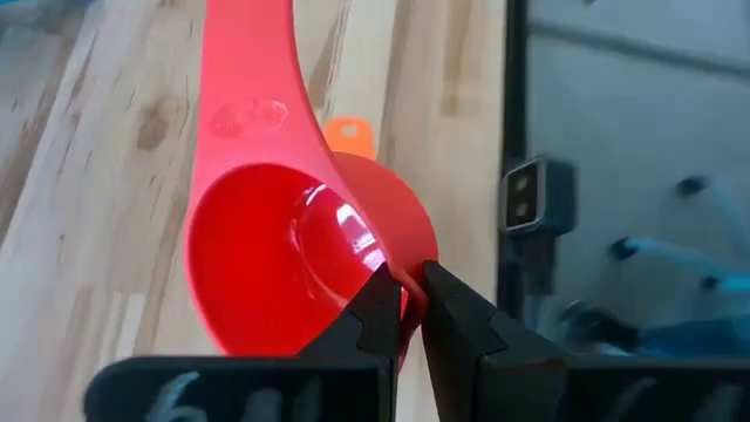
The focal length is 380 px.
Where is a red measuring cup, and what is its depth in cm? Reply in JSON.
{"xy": [306, 216], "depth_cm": 14.2}
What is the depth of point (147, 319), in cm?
23.1
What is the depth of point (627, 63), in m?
1.22
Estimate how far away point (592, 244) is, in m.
1.06
